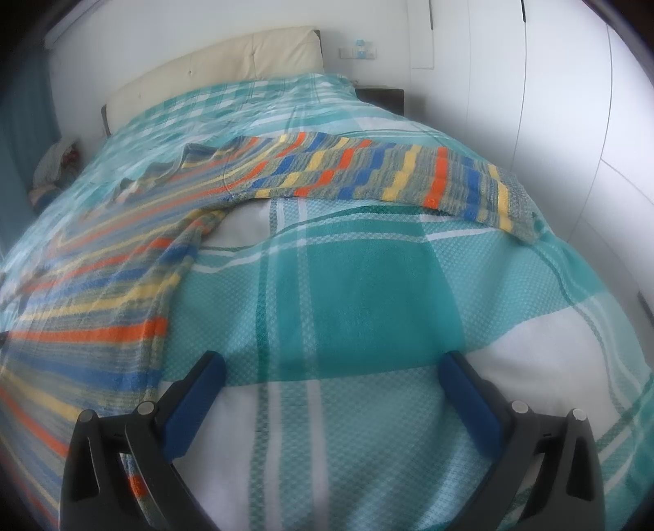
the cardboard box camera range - No cardboard box in view
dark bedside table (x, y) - column 380, row 98
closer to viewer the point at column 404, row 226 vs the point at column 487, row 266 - The point at column 487, row 266
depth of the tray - No tray in this image
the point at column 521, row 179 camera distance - 0.71m
